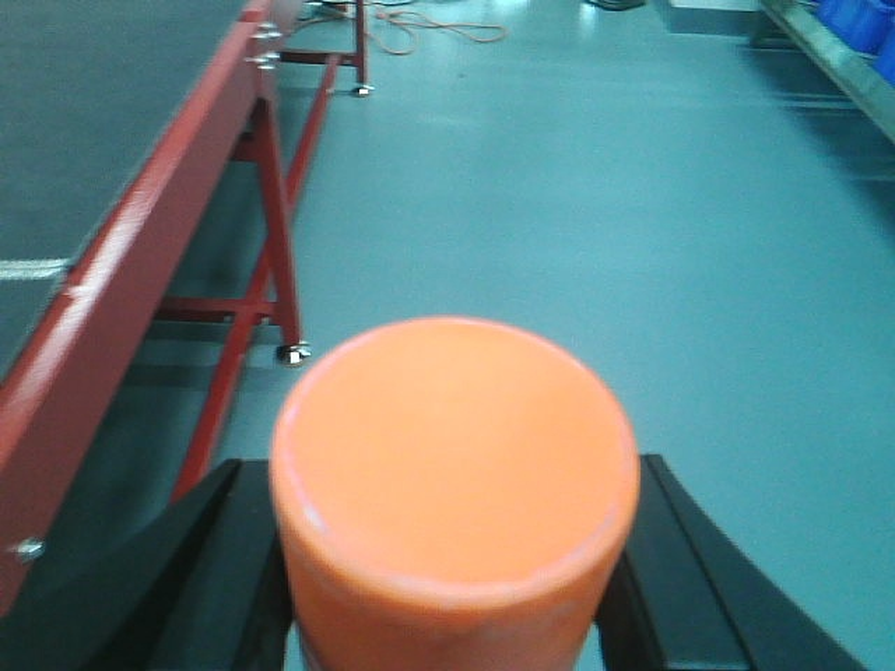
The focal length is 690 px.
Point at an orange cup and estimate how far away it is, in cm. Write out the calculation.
Position in the image: (455, 475)
Opposite edges: (273, 494), (636, 494)
Span in pixels = 636 − 273 = 363 px
Actual span ≈ 4.6 cm
Distance = focal length × actual span ÷ span in pixels = 690 × 4.6 ÷ 363 = 8.7 cm
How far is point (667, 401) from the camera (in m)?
1.527
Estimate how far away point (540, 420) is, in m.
0.096
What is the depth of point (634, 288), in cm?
181.0
